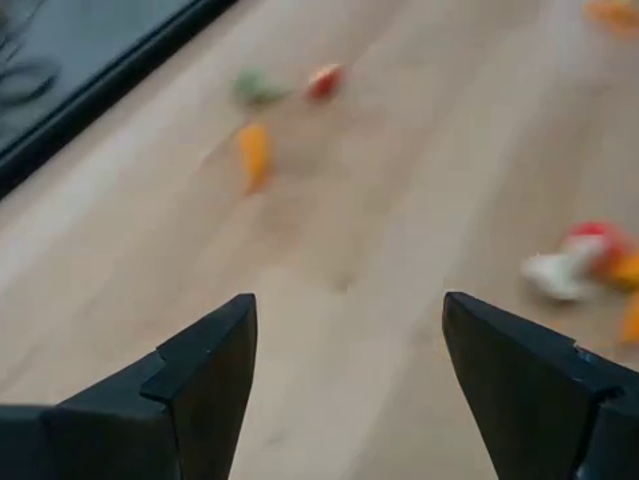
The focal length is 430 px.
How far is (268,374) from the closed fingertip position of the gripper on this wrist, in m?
0.130

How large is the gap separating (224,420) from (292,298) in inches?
6.54

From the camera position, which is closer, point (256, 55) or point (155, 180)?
point (155, 180)

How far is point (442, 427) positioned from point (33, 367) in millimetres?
220

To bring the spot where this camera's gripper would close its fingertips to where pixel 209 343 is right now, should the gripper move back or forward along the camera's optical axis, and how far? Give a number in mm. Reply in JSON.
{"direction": "back", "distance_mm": 33}

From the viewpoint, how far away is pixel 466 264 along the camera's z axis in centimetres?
25.5

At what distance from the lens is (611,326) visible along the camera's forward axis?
229 mm

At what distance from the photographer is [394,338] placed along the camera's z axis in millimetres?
232

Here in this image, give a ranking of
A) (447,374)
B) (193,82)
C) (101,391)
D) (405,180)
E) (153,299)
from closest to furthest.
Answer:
(101,391)
(447,374)
(153,299)
(405,180)
(193,82)

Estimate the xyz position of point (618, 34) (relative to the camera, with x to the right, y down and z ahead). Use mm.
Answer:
(252, -173, 369)

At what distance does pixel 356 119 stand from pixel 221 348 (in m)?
0.278

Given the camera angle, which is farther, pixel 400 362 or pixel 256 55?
pixel 256 55

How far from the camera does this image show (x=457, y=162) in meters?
0.300

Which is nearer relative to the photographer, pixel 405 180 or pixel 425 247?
pixel 425 247

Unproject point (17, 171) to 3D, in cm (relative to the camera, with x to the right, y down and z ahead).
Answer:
(-22.2, -5.1, 31.0)

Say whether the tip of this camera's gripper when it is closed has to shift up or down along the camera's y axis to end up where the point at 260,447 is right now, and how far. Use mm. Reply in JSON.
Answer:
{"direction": "down", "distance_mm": 79}

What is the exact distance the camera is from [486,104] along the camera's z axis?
0.330 meters

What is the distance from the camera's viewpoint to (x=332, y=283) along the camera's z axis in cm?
25.3

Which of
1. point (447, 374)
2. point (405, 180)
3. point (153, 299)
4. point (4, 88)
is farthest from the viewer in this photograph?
point (4, 88)

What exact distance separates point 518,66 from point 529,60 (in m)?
0.011

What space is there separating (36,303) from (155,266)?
0.074 meters

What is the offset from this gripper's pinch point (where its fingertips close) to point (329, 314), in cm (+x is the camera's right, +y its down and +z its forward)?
(-0.2, 2.1, 13.3)

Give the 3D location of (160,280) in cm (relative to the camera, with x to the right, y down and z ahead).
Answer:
(-9.7, 2.5, 26.0)

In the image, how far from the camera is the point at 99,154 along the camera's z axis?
1.070 ft

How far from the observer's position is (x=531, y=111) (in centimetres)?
32.3

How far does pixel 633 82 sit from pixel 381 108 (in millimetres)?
194

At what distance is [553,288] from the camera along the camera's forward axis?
22.9 cm
